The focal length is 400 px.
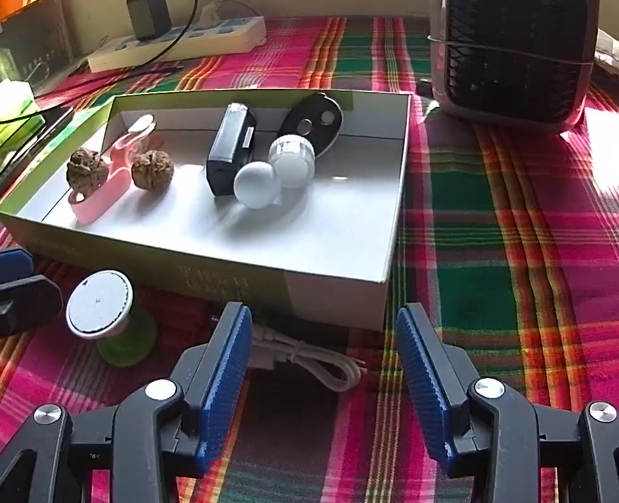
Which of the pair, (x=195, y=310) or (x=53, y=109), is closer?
(x=195, y=310)

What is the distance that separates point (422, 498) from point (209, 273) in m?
0.12

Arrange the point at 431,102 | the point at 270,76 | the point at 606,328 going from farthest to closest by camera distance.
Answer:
1. the point at 270,76
2. the point at 431,102
3. the point at 606,328

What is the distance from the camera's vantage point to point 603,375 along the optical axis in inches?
5.16

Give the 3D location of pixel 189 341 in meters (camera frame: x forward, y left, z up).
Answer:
(0.172, 0.054, -0.041)

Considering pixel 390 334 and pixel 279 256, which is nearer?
pixel 390 334

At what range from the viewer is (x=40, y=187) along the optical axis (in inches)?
9.09

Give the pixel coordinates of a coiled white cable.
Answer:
(310, 357)

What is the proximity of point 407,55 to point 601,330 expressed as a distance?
0.33m

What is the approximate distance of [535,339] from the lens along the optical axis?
0.15 metres

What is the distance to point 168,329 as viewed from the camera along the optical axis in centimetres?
17.6

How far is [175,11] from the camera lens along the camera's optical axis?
50.1 cm

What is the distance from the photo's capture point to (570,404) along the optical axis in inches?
5.02

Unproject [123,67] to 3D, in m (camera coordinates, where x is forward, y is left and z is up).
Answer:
(0.451, 0.254, 0.241)

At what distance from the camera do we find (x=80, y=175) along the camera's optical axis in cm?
20.7

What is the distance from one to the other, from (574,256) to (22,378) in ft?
0.97

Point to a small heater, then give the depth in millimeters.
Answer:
[514, 32], 196 millimeters

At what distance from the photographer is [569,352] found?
143 millimetres

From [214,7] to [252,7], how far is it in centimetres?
7.9
